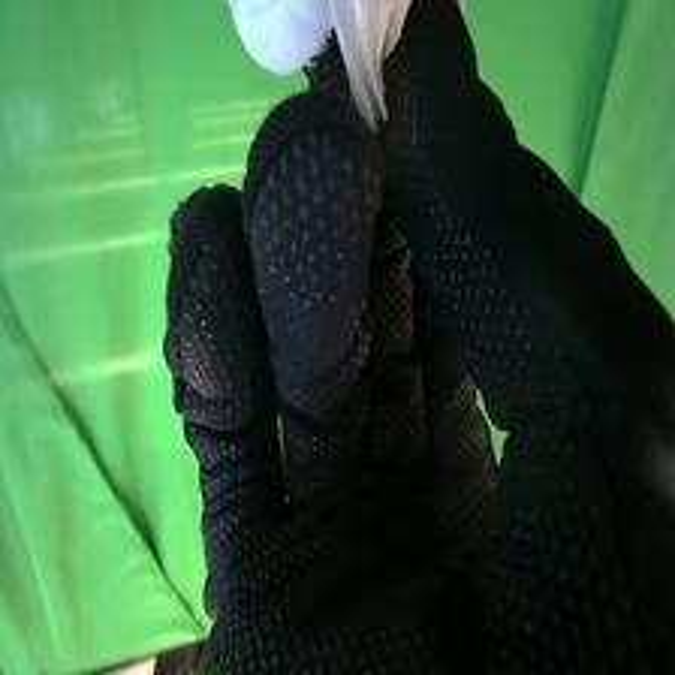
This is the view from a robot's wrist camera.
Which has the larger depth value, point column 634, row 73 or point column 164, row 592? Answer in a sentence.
Of point column 634, row 73 and point column 164, row 592, the more remote from the camera is point column 164, row 592.
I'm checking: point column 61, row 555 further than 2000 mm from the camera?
no
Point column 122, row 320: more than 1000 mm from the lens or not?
no
